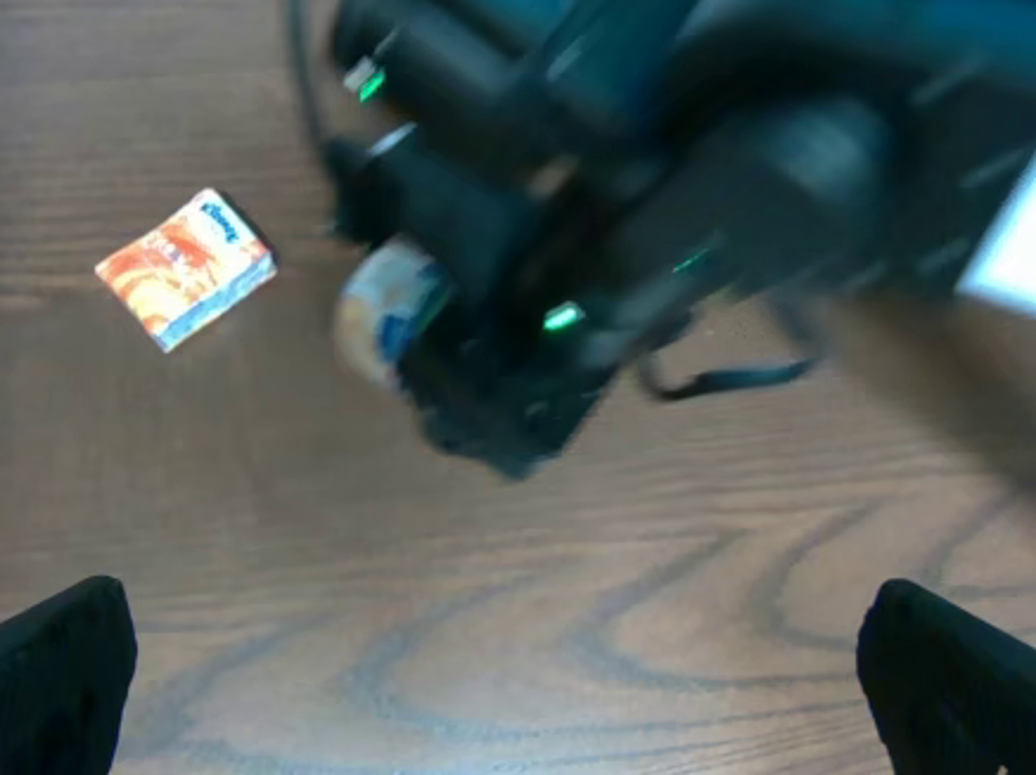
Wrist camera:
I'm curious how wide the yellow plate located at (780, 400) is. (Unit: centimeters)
I don't see the yellow plate anywhere in the frame.
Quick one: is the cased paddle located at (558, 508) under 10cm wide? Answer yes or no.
I can't spot any cased paddle.
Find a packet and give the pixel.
(186, 271)
